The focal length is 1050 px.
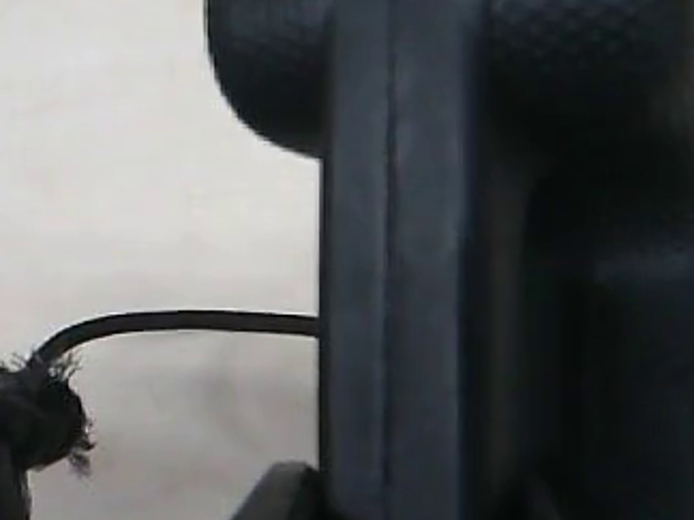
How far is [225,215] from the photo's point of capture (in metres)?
0.38

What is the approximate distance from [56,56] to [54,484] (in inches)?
6.68

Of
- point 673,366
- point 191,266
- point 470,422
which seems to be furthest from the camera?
point 191,266

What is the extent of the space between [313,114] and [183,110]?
293 mm

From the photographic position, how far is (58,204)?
0.42 meters

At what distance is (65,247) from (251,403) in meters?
0.11

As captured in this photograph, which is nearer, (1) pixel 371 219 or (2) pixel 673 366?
(1) pixel 371 219

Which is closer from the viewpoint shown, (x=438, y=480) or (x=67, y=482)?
(x=438, y=480)

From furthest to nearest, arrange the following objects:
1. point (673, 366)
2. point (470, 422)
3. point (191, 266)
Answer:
point (191, 266) > point (673, 366) > point (470, 422)

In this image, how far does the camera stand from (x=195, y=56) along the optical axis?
1.297ft

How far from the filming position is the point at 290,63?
10.9 centimetres

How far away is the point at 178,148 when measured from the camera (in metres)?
0.40

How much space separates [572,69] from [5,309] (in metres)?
0.37

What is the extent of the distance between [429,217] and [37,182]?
357mm

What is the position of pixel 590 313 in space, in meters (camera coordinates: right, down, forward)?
(0.029, 0.007, 0.127)

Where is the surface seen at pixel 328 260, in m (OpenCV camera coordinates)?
(-0.002, 0.000, 0.104)

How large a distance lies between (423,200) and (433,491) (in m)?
0.03

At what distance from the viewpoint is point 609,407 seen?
0.424 feet

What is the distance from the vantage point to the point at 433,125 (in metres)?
0.10

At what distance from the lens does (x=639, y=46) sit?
0.10 m

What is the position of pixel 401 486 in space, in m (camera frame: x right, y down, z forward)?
(0.005, 0.022, 0.100)

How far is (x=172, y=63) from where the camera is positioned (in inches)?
15.75
